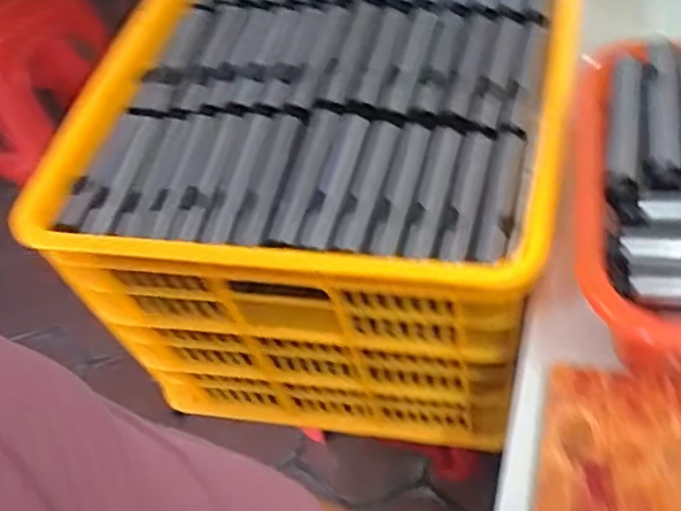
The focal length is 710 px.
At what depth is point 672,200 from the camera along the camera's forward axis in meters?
0.440

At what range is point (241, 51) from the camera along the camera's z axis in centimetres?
71.2

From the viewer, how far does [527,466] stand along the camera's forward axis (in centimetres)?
42.8

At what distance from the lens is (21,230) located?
59.3cm

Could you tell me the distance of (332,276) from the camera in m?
0.539

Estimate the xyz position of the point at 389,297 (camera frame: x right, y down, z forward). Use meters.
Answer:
(0.041, 0.034, 0.564)

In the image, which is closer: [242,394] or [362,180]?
[362,180]

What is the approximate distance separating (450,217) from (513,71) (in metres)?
0.168

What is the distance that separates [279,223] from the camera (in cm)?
56.2

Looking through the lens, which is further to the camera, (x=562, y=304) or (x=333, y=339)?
(x=333, y=339)

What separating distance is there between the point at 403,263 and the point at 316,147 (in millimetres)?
138

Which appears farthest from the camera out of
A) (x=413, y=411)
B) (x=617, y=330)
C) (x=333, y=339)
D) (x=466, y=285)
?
(x=413, y=411)

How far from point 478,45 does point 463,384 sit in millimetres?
308

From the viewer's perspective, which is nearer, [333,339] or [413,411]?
[333,339]

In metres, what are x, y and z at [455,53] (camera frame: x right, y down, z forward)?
(0.105, -0.180, 0.638)

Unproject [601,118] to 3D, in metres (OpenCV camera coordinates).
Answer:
(0.195, -0.103, 0.513)

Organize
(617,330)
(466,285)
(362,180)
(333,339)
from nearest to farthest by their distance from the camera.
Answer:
(617,330), (466,285), (362,180), (333,339)

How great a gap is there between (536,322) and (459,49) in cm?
26.8

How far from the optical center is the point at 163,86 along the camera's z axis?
706 millimetres

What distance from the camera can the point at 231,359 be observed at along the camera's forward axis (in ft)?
2.353

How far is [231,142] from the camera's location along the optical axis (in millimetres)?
632

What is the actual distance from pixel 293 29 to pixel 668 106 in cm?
37.4

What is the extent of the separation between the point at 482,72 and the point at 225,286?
0.288 m
